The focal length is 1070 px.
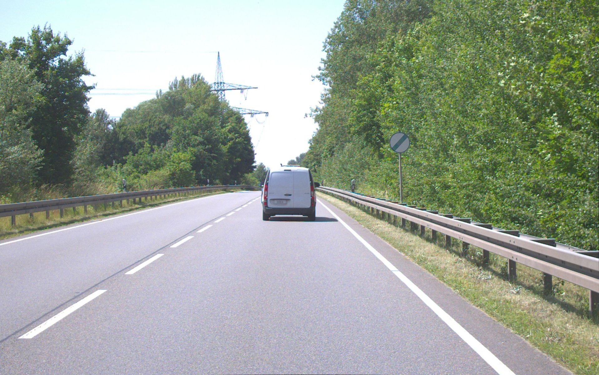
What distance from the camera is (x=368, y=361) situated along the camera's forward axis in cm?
874

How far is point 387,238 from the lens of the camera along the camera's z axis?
25.1m

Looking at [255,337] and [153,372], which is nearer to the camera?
[153,372]

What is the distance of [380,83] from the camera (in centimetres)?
7095

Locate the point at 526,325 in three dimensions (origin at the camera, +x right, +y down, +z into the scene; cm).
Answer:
(224, 137, 1042)

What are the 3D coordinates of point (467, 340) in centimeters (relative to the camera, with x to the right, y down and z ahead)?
(154, 142, 971)

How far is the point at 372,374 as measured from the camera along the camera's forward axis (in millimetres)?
8062

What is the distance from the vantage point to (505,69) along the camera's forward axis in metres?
22.5

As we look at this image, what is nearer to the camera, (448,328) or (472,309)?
(448,328)

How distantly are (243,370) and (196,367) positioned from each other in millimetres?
423

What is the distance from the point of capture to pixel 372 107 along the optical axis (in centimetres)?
7317

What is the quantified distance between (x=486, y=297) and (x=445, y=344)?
139 inches

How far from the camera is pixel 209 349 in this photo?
913cm

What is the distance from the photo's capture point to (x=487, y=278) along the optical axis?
15023mm

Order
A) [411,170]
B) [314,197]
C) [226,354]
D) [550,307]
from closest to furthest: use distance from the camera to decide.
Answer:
[226,354]
[550,307]
[314,197]
[411,170]

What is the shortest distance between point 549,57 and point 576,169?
3.37 meters

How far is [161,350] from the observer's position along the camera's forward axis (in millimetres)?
9128

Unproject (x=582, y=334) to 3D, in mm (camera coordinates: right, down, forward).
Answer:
(2626, 1376, 9847)

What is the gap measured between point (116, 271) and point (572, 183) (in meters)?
7.61

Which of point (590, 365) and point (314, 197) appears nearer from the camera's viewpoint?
point (590, 365)

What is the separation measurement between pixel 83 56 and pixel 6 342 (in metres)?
43.7

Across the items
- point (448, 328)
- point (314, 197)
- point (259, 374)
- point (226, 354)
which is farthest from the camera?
point (314, 197)

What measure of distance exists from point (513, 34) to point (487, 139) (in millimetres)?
2565
